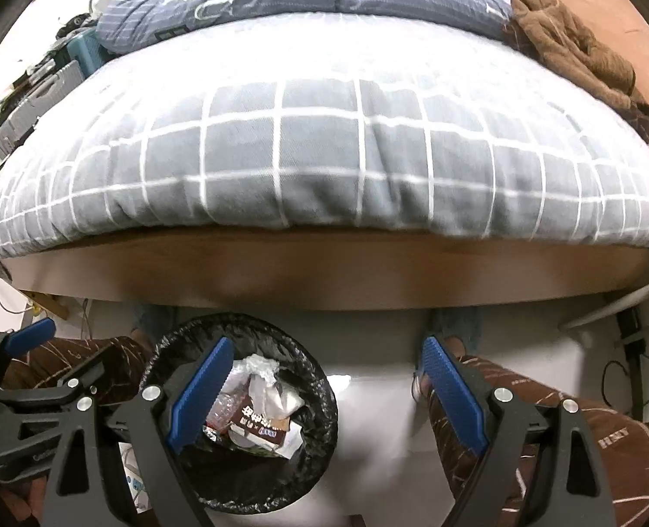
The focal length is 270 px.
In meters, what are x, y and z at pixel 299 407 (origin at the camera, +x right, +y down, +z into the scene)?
(-0.045, 0.254, 0.424)

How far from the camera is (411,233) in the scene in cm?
20.7

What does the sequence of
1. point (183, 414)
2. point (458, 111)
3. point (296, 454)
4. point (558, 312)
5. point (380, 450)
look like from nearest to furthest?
point (183, 414) → point (458, 111) → point (296, 454) → point (380, 450) → point (558, 312)

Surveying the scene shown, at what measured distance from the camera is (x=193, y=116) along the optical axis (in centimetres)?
14.1

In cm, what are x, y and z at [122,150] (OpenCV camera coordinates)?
(-15.0, -8.5, 14.4)

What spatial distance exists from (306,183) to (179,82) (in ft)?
0.534

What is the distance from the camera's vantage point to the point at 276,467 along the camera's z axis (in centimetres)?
32.8

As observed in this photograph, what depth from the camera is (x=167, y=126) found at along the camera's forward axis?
14.2 centimetres

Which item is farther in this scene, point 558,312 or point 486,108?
point 558,312

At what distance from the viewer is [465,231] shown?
0.169m

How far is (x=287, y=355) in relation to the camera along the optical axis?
343 millimetres

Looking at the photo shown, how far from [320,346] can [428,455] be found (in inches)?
14.05

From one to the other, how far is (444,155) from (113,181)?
23.2 cm

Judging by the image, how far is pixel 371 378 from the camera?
52.9 cm

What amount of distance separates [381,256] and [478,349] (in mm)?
463

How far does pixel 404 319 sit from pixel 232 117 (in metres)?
0.558

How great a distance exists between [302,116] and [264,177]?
0.042m

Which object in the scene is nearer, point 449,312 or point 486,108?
point 486,108

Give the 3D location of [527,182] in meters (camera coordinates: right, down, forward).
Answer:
(0.143, -0.058, 0.143)

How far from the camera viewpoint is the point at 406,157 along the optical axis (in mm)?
145

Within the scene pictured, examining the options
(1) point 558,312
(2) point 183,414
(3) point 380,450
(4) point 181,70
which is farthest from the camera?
(1) point 558,312

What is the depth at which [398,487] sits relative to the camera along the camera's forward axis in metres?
0.414

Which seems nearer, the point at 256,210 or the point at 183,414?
the point at 183,414
